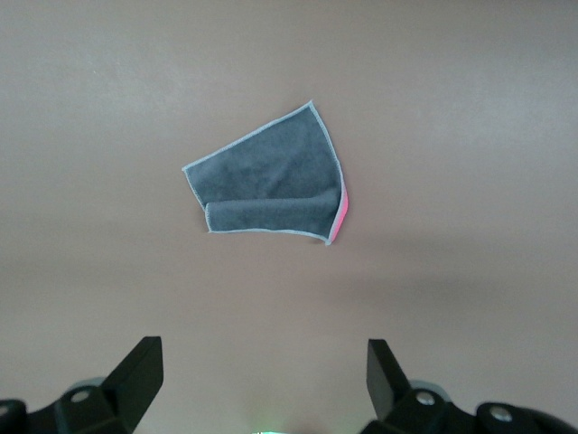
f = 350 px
Find out if the spot at pixel x=546, y=349 is farther than 100 cm from the camera
no

Range to the spot at pixel x=501, y=260? Reply in plain English.
59.1 cm.

Roughly how far is the towel at x=271, y=186 from the spot at pixel x=124, y=413 in the actual scene? Reply in plain English.
About 46.9 cm apart.

Estimate how far from the lens the spot at pixel x=228, y=160 is. Reply in plain English.
56.0 cm, roughly.

Which lies at the greater depth: the spot at pixel x=72, y=241 or the spot at pixel x=117, y=405? Reply in plain English.
The spot at pixel x=72, y=241 is farther.

What depth would a depth sensor at the camera report for the towel at x=271, y=186? Reply in plain English.
57.0 cm.

How far away from the viewer does the spot at pixel x=148, y=151 sit? Reply in plain English.
It's about 55.8 cm away.

